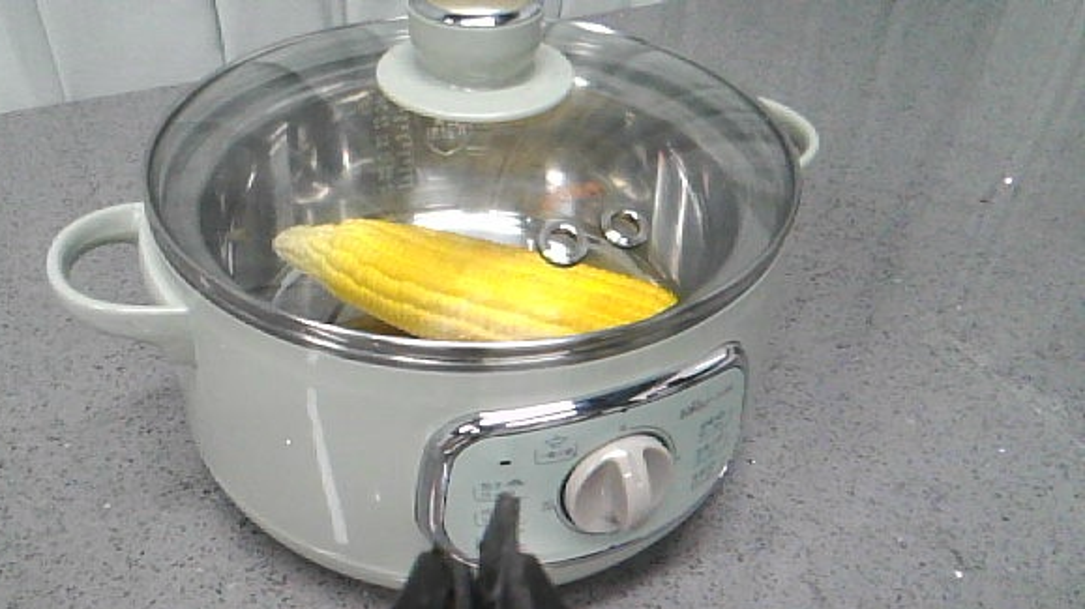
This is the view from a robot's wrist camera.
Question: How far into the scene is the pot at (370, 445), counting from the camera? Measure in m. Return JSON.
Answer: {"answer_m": 0.287}

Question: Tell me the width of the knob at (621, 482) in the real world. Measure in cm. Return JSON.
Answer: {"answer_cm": 3.8}

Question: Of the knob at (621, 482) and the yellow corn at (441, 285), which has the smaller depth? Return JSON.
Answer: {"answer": "knob"}

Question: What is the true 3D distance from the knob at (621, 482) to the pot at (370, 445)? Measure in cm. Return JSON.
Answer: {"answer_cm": 8.0}

